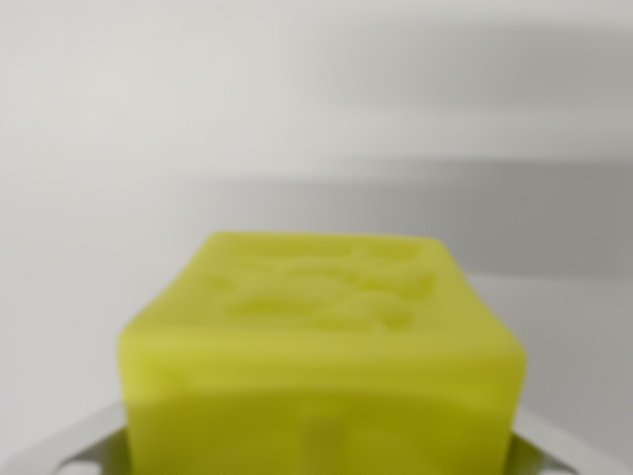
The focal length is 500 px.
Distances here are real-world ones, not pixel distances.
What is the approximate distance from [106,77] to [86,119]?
0.071 ft

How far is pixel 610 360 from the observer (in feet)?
0.860

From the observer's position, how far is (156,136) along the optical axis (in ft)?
0.776

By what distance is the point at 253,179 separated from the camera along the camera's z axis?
241 mm

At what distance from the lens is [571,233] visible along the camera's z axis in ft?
0.798

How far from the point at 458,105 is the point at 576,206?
7.5 centimetres

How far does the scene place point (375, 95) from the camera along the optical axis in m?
0.228

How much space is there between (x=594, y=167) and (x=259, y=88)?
0.159 m

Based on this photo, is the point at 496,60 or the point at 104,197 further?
the point at 104,197

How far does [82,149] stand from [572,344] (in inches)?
10.28

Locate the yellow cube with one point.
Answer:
(321, 336)

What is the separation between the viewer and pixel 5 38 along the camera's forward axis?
22.5 centimetres

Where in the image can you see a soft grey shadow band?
(475, 219)

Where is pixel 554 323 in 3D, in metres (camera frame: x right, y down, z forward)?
(0.117, 0.043, 0.256)

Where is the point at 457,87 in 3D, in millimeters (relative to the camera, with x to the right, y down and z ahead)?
(60, -68, 226)

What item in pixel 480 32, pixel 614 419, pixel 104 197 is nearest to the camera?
pixel 480 32

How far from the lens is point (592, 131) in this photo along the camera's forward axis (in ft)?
0.754

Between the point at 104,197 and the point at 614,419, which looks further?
the point at 614,419

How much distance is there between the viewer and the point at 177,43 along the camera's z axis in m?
0.225
